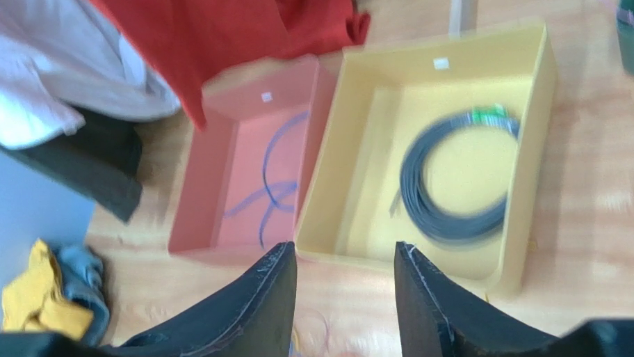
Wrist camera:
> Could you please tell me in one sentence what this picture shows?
A black gripper is held above a light wooden surface with a pink box and a yellow box that hold cable-like items, and there are fabrics to the left.
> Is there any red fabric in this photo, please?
Yes, there is red fabric near the top.
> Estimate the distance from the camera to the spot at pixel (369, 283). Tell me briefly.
Roughly 15.8 inches from the viewpoint.
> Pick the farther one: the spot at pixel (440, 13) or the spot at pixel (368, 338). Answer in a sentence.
The spot at pixel (440, 13) is further away.
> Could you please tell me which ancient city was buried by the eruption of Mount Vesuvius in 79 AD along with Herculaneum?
It was Pompeii.
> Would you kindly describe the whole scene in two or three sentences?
Two open boxes, one pink and one pale yellow, sit side by side on a light wood-grain surface, each with cable-like material inside. Red, white, dark, yellow and blue fabrics are gathered toward the left and top of the view. The dark fingers of a gripper reach in from the bottom edge.
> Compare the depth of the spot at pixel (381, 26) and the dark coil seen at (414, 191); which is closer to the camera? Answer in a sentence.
That's the dark coil seen at (414, 191).
